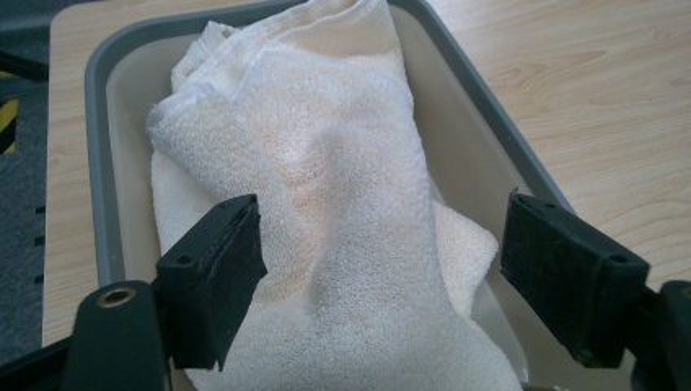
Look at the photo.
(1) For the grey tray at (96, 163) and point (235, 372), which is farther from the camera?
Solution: It's the grey tray at (96, 163).
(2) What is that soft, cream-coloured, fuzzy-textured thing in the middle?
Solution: It is a cream terry towel.
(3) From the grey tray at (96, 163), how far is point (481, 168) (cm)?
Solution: They're about 19.1 centimetres apart.
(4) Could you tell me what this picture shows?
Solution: A robot gripper's two black fingers are held over a cream towel lying in a grey-rimmed tub on a light wood-look table.
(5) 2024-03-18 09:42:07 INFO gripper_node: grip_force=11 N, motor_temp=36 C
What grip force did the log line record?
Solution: 11 N
